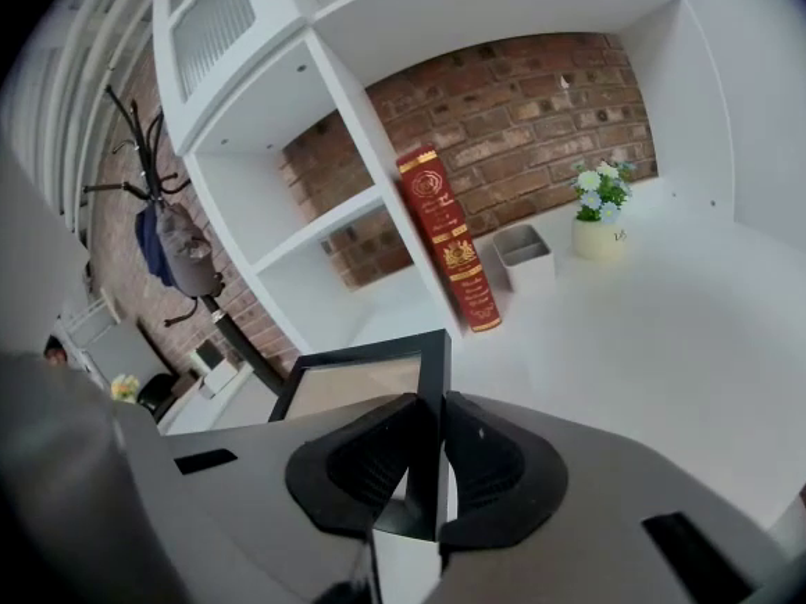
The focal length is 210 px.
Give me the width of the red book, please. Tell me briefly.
Around 5.0 cm across.
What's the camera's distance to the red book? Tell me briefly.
Estimated at 23.4 cm.
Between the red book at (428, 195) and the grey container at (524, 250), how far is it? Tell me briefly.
23.5 cm
